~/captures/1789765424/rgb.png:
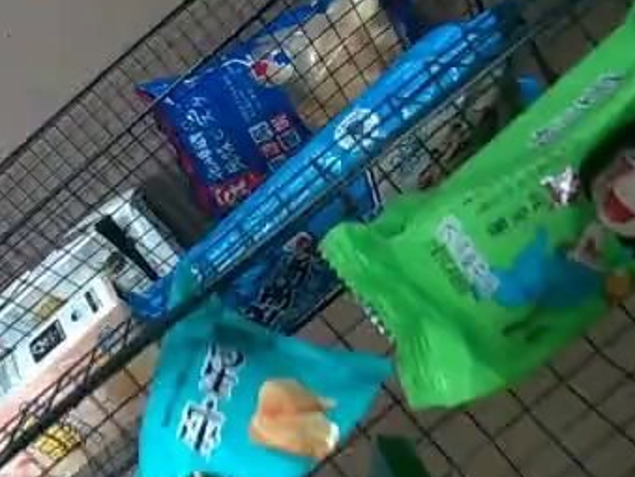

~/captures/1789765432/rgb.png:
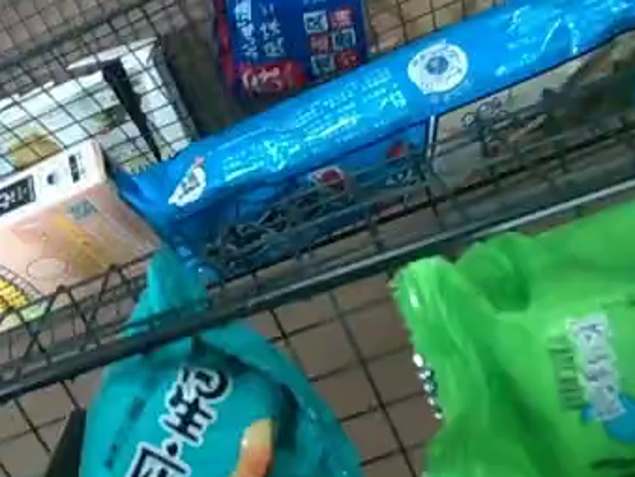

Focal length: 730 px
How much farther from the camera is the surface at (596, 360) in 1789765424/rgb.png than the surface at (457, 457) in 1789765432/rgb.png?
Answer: 46.8cm
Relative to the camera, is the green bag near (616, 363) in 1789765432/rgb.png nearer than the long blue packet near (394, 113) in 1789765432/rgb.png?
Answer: Yes
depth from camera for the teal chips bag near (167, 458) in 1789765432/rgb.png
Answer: 11.2cm
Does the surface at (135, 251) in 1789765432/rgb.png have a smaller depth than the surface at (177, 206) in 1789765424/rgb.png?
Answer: Yes
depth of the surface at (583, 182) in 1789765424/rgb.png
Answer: 16.2cm
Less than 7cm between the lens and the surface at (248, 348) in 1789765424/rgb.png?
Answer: No
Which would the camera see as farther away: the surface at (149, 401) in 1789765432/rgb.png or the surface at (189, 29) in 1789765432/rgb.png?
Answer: The surface at (189, 29) in 1789765432/rgb.png
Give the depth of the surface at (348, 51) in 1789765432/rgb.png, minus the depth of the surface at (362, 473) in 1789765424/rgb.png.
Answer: -17.0cm
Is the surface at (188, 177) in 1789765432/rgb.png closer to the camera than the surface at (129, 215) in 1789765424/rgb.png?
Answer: Yes
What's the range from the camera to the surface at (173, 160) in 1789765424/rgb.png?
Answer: 52.7cm
